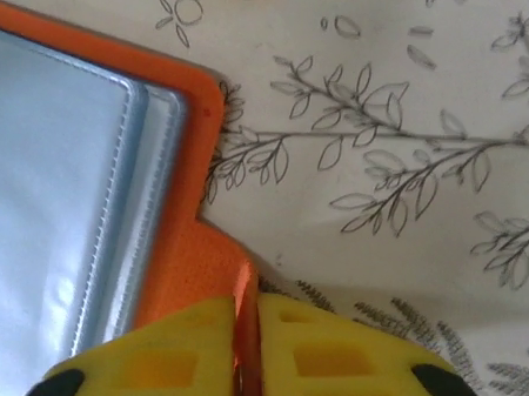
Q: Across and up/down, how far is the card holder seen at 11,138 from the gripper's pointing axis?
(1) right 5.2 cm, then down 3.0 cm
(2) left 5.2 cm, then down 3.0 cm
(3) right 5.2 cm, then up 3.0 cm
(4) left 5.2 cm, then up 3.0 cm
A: 4
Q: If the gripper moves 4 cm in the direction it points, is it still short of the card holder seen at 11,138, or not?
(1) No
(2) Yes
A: 1
